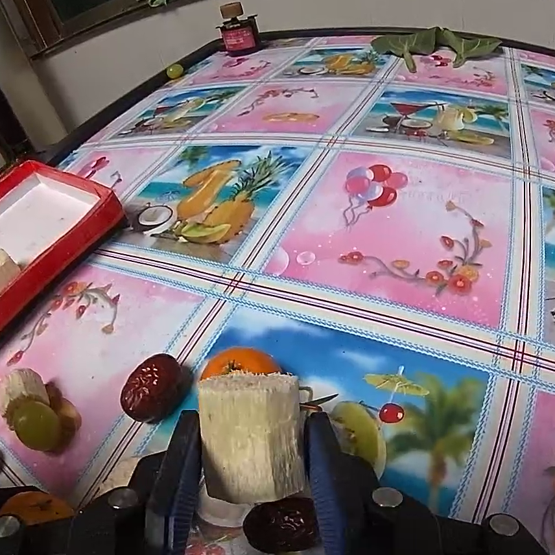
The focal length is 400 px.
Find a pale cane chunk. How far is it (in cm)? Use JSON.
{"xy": [249, 435], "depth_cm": 10.4}
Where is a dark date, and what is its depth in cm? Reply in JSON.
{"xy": [281, 524], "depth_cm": 11.8}
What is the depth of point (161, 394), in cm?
16.4
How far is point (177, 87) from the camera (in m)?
0.488
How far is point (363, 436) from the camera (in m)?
0.145
